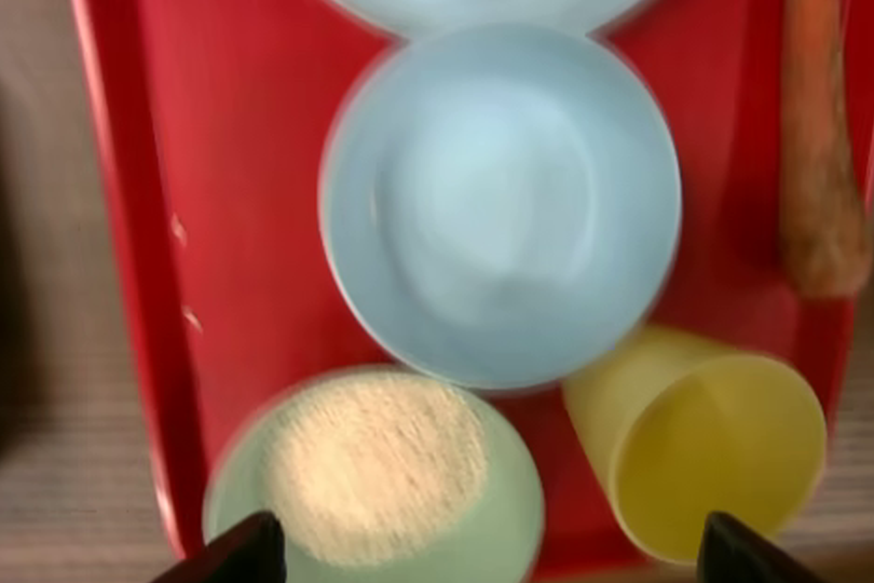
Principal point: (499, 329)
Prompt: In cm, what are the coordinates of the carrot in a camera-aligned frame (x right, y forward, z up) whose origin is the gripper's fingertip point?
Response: (13.1, 14.3, 7.8)

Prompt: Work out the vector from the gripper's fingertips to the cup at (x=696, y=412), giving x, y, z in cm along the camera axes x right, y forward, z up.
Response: (7.4, 12.6, 0.4)

